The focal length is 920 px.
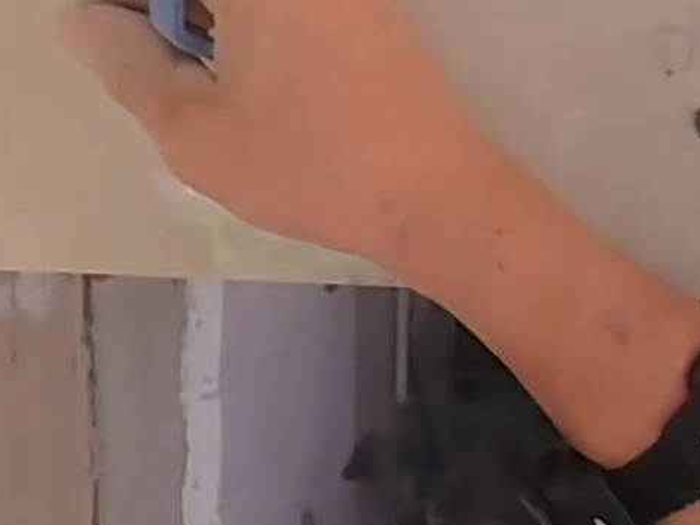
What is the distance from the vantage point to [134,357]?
60.5 centimetres

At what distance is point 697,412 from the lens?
0.782 feet

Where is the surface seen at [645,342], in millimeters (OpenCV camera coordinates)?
(79, 22, 239)

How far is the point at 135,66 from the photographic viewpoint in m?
0.267

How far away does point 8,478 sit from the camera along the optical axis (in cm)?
49.6

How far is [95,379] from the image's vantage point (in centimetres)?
56.6

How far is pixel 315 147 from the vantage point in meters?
0.241

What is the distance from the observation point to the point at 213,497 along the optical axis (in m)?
0.726

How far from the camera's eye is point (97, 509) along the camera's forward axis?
577 mm

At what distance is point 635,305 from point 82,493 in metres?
0.405

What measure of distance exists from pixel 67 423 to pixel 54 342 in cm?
4.7

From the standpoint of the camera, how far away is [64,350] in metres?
0.538

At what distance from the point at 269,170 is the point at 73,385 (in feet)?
1.110

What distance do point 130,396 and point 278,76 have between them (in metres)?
0.402

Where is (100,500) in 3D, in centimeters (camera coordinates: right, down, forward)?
(-13.8, 13.4, 58.0)

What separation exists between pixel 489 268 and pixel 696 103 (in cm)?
11.7

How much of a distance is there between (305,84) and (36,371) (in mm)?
325

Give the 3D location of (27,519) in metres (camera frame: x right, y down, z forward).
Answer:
(-0.157, 0.127, 0.515)
